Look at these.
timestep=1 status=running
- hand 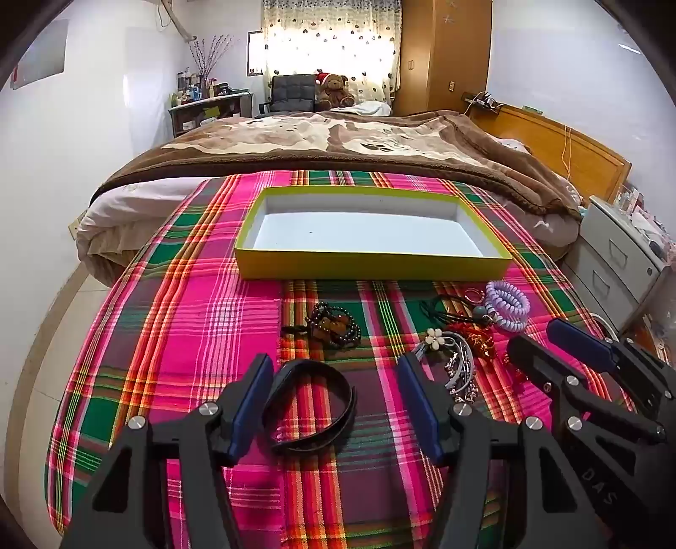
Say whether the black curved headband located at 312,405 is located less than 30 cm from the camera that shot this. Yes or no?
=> Yes.
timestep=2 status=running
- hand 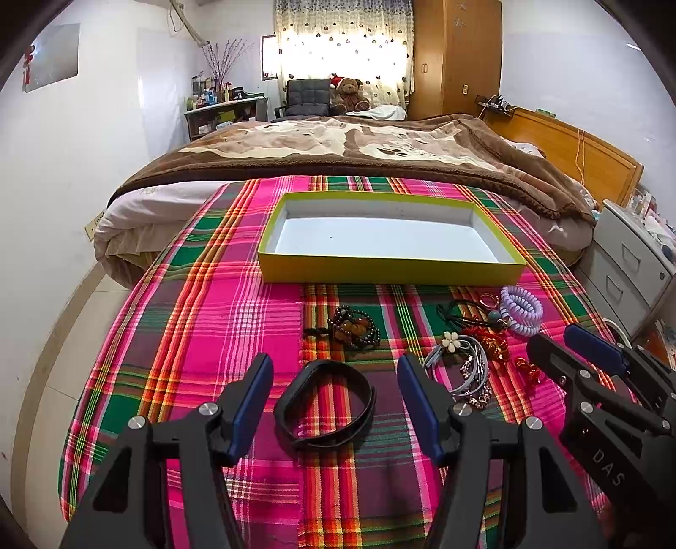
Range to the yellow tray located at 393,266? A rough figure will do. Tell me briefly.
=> It's 23 cm away.
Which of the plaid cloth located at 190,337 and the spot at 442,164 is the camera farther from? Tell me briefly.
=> The more distant is the spot at 442,164.
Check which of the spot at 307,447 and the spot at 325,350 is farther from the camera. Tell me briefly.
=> The spot at 325,350.
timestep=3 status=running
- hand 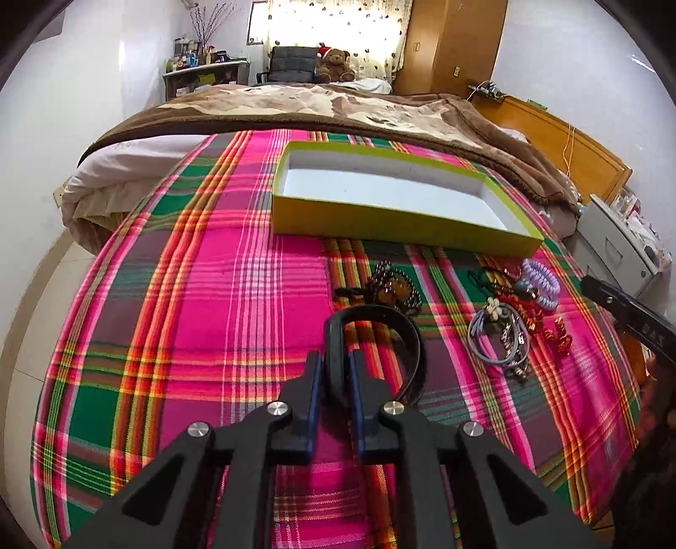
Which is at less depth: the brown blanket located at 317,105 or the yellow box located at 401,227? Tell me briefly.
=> I'd say the yellow box.
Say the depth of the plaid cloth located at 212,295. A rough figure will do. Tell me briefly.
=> It's roughly 15 cm from the lens.
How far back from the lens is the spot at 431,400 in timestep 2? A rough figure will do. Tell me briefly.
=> About 8 cm.
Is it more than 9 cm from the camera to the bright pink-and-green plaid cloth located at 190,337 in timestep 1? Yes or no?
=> Yes.
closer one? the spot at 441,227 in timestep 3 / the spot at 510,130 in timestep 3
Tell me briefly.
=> Pretty sure it's the spot at 441,227 in timestep 3.
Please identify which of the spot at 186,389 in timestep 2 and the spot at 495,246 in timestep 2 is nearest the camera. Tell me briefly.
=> The spot at 186,389 in timestep 2 is closer.
